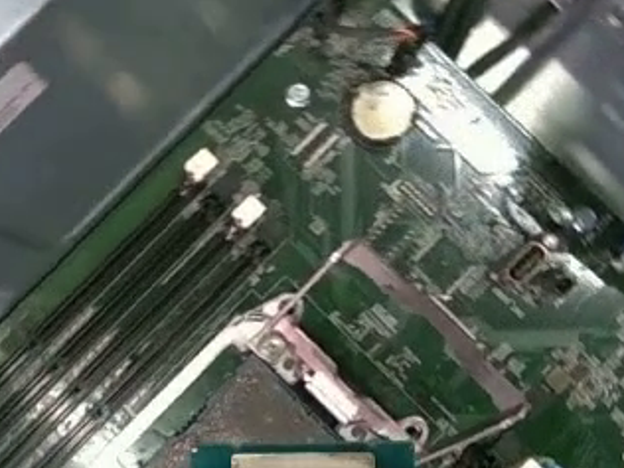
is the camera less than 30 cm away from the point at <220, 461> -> Yes
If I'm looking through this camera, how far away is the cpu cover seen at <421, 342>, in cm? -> 25.3 cm
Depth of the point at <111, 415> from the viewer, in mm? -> 245 mm
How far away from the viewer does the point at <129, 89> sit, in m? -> 0.192 m
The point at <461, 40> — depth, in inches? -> 10.8 in
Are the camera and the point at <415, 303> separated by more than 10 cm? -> Yes
